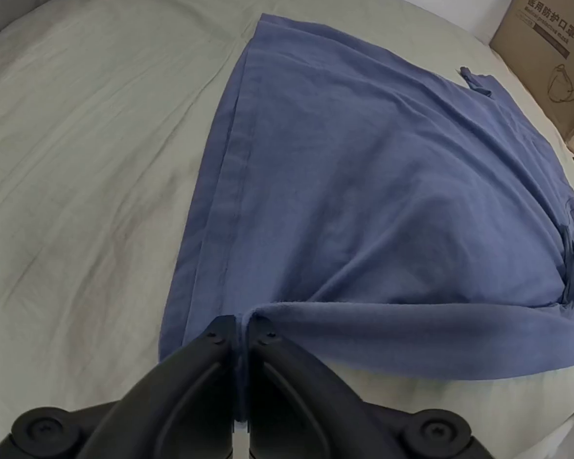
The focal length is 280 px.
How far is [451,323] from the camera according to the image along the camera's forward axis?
13.9 centimetres

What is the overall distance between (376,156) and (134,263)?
0.212m

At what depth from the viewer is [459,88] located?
0.348 meters

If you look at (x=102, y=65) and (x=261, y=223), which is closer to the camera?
(x=261, y=223)

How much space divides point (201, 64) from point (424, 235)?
0.279 metres

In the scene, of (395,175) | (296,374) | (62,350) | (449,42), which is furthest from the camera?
(449,42)

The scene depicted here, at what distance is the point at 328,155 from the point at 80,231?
0.199 meters

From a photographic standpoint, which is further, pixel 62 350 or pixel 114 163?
pixel 114 163

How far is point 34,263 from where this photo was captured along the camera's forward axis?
0.438 ft

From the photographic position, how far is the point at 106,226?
0.160 m

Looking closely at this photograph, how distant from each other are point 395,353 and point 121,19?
51.8 cm

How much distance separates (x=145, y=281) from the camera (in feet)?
0.503

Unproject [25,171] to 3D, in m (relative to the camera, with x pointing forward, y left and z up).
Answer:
(0.157, 0.215, 0.043)

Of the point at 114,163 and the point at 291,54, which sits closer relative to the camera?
the point at 114,163

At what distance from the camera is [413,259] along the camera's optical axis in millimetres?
189

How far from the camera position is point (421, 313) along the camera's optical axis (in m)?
0.138

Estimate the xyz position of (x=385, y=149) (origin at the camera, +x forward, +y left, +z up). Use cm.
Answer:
(24.2, -9.3, 7.1)

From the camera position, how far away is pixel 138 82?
22.7cm

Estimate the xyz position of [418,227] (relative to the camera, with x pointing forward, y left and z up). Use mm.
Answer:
(200, -100, -1)

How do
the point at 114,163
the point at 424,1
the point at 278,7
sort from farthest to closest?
the point at 424,1, the point at 278,7, the point at 114,163

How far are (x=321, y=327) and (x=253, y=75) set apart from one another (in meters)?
0.251

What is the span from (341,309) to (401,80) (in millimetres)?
313

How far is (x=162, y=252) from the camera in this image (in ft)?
0.537
